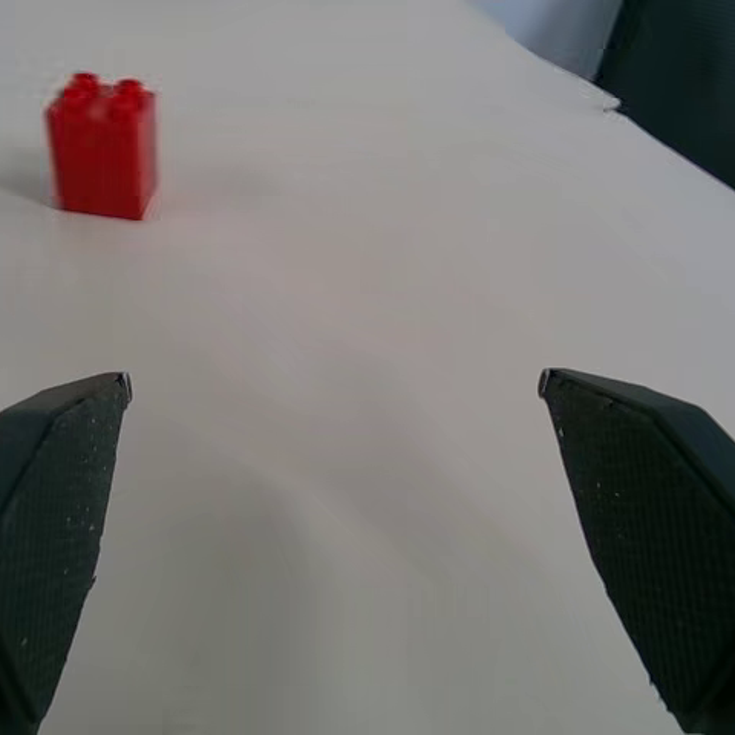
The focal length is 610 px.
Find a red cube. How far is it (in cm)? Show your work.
Position in the image: (103, 146)
Edge pixels: (101, 78), (101, 215)
Size in pixels = 215 - 78 = 137 px
Actual size ≈ 4.7 cm
Depth = focal length × actual size / size in pixels = 610 × 4.7 / 137 = 20.9 cm
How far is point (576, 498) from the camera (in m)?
0.09
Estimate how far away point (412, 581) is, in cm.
12.6
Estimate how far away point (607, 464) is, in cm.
8.2
